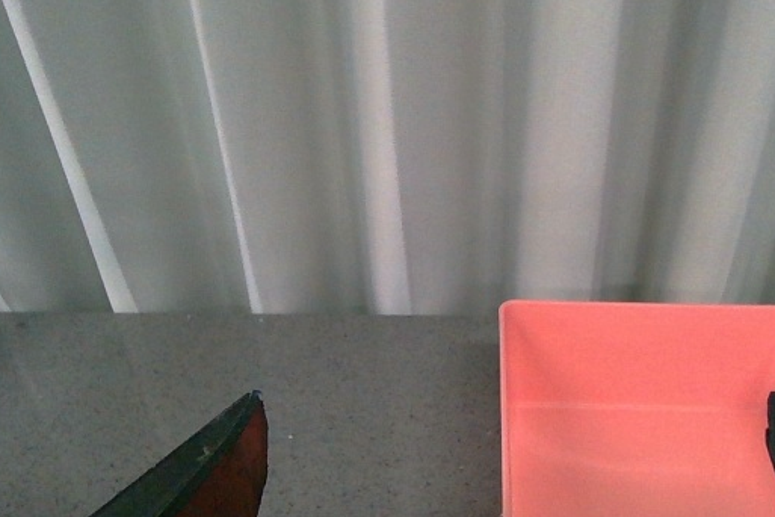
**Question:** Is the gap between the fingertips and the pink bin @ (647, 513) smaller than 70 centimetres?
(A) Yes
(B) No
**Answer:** A

